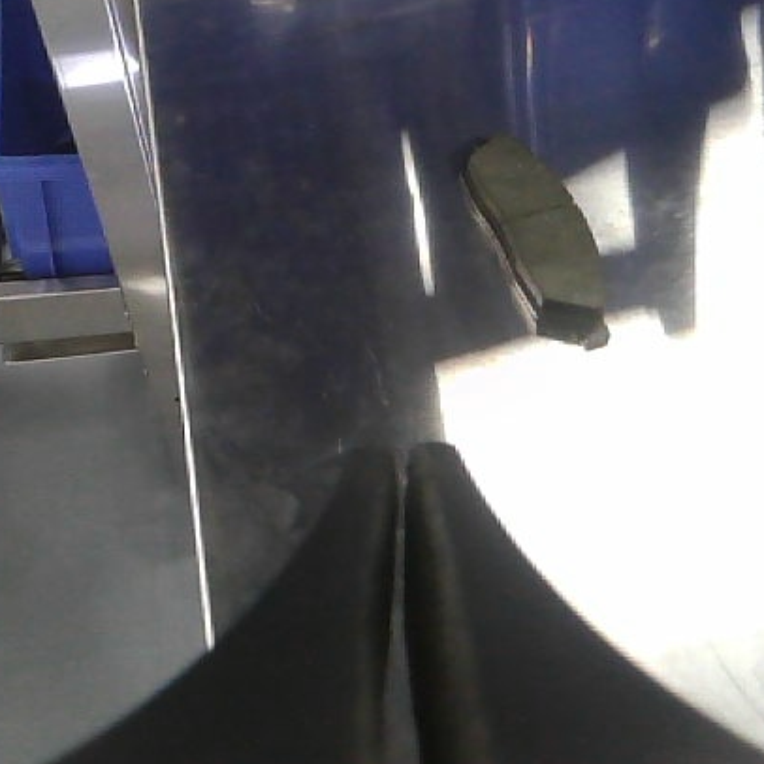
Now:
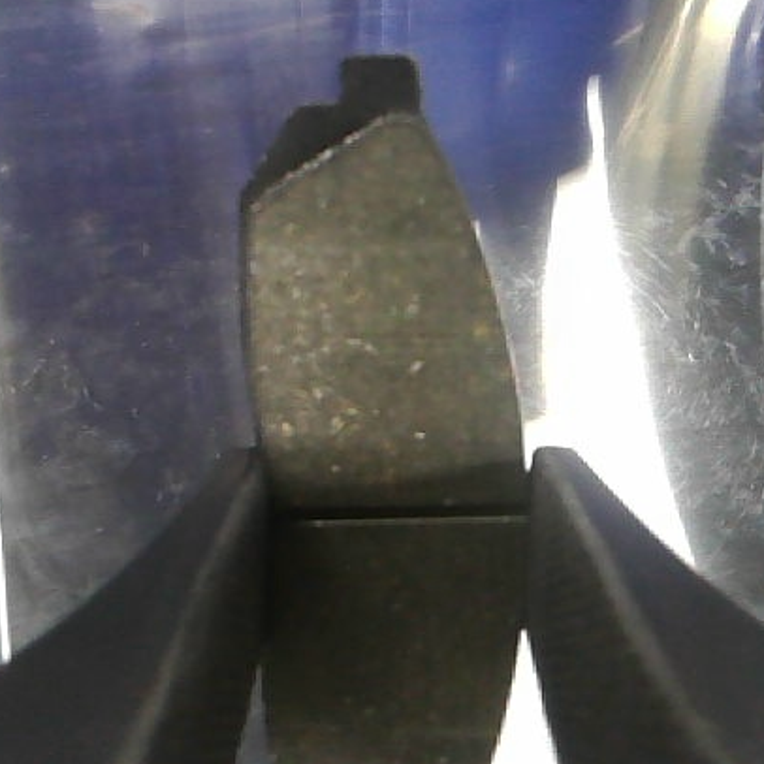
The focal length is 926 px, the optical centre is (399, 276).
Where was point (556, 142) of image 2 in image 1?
[707, 76]
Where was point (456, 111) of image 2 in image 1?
[596, 49]
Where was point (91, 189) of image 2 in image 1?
[255, 133]
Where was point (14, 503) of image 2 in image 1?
[198, 398]
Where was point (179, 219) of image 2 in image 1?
[334, 157]
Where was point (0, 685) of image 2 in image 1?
on the gripper
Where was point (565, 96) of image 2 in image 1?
[717, 32]
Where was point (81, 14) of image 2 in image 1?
out of view
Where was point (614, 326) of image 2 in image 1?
[763, 243]
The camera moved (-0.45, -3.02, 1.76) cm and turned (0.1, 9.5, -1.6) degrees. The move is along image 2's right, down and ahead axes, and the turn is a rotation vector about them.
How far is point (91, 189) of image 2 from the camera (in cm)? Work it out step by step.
In image 1: (255, 133)
Lens distortion: small
With the camera's turn undone = (255, 133) rotated by (-0.1, -9.5, 1.6) degrees = (96, 123)
Shift in y = 123 - 189 = -66 px
Pixels from centre = 123 - 276 = -153 px
Depth = (focal length × move down - pixels from centre × move ahead) / shift = (926 × (-3.02) - (-153) × 1.76) / (-66) = (-2796.52 - (-269.28)) / (-66) = -2527.24 / (-66) = 38.3 cm
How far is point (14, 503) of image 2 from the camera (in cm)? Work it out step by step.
In image 1: (198, 398)
Lens distortion: small
With the camera's turn undone = (198, 398) rotated by (-0.1, -9.5, 1.6) degrees = (26, 398)
Shift in y = 398 - 503 = -105 px
Pixels from centre = 398 - 276 = 122 px
Depth = (focal length × move down - pixels from centre × move ahead) / shift = (926 × (-3.02) - 122 × 1.76) / (-105) = (-2796.52 - 214.72) / (-105) = -3011.24 / (-105) = 28.7 cm
